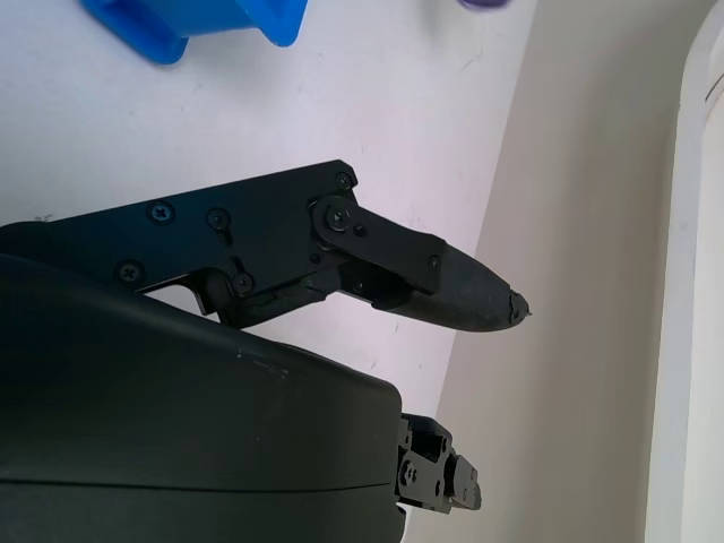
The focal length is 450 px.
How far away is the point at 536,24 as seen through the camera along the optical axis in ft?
2.38

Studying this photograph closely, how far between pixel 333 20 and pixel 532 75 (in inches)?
19.38

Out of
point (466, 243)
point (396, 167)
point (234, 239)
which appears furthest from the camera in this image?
point (466, 243)

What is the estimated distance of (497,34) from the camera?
0.61m

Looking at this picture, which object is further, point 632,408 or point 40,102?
point 632,408

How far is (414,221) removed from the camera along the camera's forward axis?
0.46 metres

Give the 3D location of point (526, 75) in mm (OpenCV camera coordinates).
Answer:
(245, -311, 696)

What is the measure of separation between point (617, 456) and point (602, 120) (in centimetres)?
45.0

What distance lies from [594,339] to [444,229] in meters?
0.23

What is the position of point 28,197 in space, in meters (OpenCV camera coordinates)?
(-0.130, -0.028, 0.167)

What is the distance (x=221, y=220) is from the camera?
76mm

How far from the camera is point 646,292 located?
53.4cm

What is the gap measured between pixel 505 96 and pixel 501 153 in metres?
0.09

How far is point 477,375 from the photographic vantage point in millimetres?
567

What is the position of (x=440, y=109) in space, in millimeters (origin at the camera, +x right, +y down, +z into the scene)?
(75, -177, 480)

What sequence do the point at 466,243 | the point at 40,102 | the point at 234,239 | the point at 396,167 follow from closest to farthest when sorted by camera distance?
the point at 234,239 → the point at 40,102 → the point at 396,167 → the point at 466,243

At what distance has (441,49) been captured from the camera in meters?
0.47

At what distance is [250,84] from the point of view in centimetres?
25.2

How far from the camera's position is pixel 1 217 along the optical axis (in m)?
0.16

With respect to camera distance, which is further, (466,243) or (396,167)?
(466,243)

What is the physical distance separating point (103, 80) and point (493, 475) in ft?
1.75

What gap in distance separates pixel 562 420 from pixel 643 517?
0.383ft
